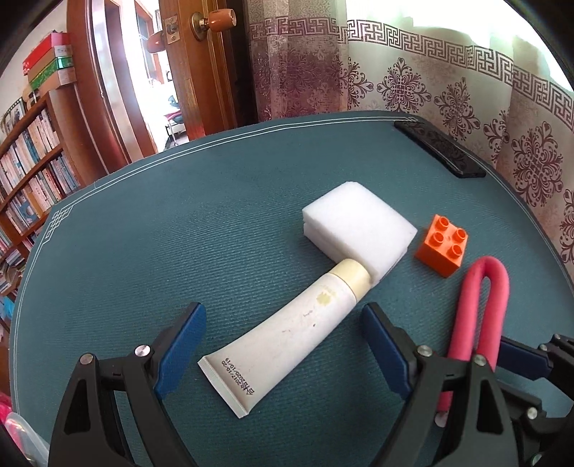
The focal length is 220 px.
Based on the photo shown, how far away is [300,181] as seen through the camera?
0.673 feet

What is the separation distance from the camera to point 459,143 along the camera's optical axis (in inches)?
11.04

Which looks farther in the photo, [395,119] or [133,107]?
[133,107]

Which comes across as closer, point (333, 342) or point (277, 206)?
point (333, 342)

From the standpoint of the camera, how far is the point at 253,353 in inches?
3.84

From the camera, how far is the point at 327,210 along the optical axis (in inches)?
5.10

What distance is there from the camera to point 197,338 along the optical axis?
0.10 metres

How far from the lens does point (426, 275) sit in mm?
131

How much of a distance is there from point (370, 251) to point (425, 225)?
0.300 feet

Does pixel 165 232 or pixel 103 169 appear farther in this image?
pixel 103 169

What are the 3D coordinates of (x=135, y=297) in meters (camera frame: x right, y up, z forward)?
(-0.111, -0.039, 0.137)

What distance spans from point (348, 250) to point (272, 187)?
0.11m

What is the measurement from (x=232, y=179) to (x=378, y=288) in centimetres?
17.0

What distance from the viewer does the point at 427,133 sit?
27.5 centimetres

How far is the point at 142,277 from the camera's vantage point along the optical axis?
14.8 cm

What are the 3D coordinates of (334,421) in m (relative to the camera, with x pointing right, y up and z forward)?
(0.026, -0.091, 0.084)

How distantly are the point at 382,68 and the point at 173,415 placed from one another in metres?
0.56

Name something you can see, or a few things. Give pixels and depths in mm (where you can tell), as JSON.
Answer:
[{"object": "teal table mat", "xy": [161, 234], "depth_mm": 175}, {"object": "wooden door", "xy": [201, 72], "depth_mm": 308}, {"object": "clear plastic container", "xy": [22, 438]}, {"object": "orange brick", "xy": [441, 248], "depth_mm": 119}, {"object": "white sponge", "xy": [355, 223], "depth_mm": 123}, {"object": "white tube", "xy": [298, 331], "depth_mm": 102}]
